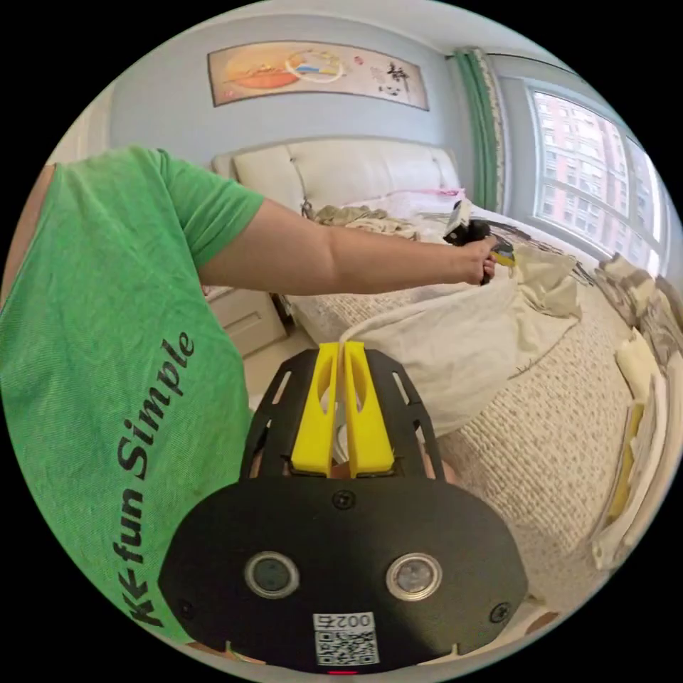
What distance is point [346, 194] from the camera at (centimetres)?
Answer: 125.8 centimetres from the camera.
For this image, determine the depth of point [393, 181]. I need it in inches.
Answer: Somewhere near 53.3 inches.
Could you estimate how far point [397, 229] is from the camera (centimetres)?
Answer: Somewhere near 89.1 centimetres.
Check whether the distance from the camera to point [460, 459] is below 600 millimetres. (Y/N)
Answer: Y
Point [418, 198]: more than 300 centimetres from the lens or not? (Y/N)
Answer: N
